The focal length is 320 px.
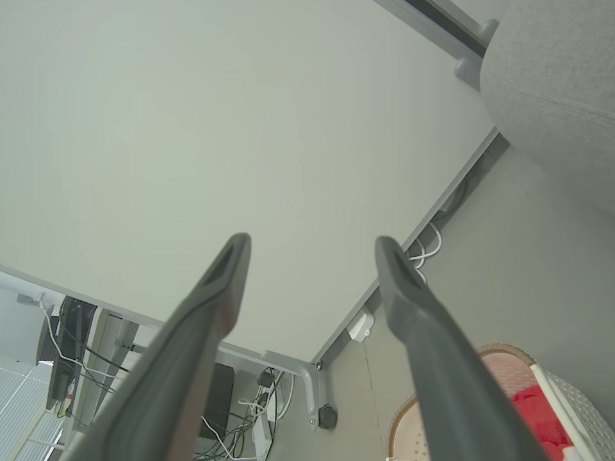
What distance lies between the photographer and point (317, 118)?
0.67m

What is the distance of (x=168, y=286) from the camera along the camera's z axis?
0.88m

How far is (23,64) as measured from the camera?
0.60 metres

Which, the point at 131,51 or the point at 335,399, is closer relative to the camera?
the point at 131,51

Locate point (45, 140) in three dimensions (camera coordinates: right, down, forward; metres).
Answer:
(-0.574, -0.197, 0.677)

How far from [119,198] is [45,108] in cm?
23.0

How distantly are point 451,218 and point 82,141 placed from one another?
2.955 feet

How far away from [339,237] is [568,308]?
1.613 feet

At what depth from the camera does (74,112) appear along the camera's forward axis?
650 millimetres

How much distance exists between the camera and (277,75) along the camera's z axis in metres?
0.63

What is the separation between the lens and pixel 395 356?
0.81 metres

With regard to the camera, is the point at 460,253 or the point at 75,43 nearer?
the point at 75,43

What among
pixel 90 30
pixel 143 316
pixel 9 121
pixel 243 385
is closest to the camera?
pixel 90 30

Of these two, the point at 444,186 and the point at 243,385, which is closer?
the point at 444,186

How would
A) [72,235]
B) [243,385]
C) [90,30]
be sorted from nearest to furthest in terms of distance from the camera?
[90,30] → [72,235] → [243,385]

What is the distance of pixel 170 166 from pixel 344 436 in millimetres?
848

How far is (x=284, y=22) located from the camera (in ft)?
1.91

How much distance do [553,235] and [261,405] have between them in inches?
55.05

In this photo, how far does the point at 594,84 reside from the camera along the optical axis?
211 millimetres

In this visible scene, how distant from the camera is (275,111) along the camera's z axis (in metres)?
0.66

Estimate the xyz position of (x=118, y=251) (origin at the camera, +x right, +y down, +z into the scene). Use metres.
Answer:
(-0.492, 0.054, 0.821)

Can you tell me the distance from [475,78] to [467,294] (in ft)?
1.52

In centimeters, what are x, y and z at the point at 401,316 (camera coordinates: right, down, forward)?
(2.4, 2.2, 8.0)
